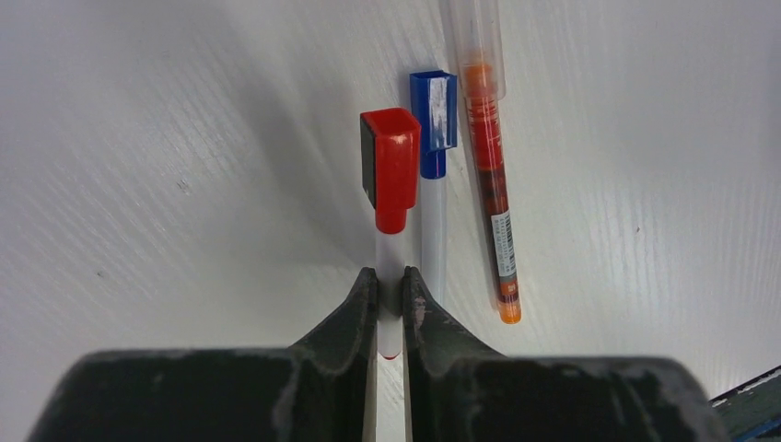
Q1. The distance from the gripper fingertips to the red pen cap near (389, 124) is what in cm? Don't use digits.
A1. Seven centimetres.

